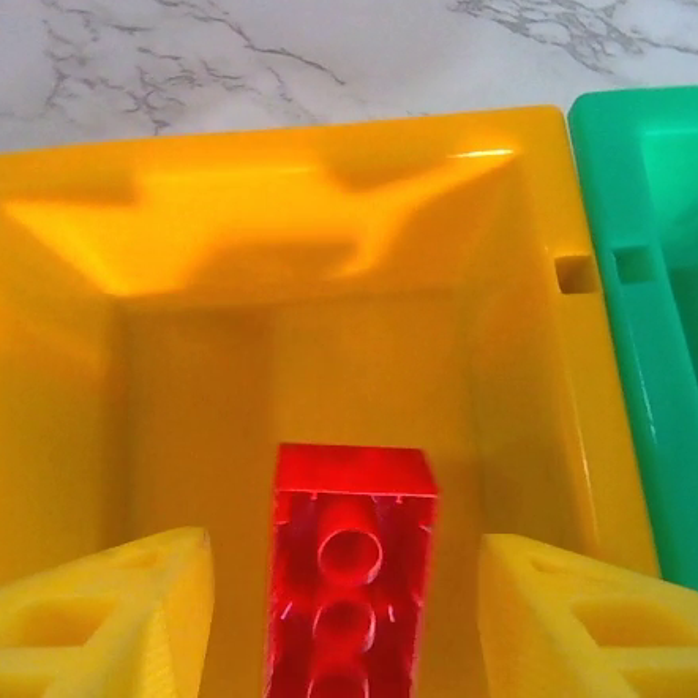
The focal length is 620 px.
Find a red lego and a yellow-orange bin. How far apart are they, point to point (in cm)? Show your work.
Red lego: pixel (351, 564), depth: about 9.6 cm
Yellow-orange bin: pixel (29, 416), depth: about 12.2 cm
Gap in the image plane: about 6.6 cm
Depth gap = 12.2 - 9.6 = 2.6 cm
Distance = sqrt(gap in the image plane^2 + depth gap^2) = sqrt(6.6^2 + 2.6^2) = 7.1 cm
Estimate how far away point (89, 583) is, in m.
0.07
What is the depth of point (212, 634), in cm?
16.3
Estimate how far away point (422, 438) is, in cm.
17.6
